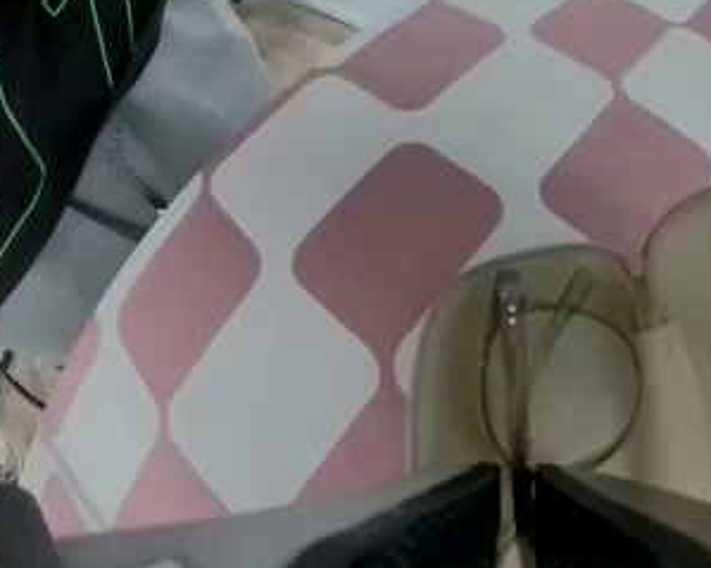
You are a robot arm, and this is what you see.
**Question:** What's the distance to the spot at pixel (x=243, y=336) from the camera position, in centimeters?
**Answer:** 16.4

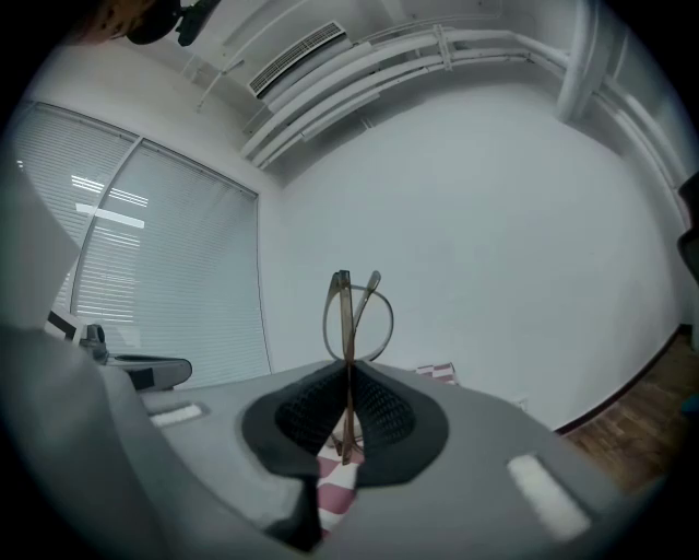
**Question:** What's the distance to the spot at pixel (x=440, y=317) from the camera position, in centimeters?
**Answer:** 78.2

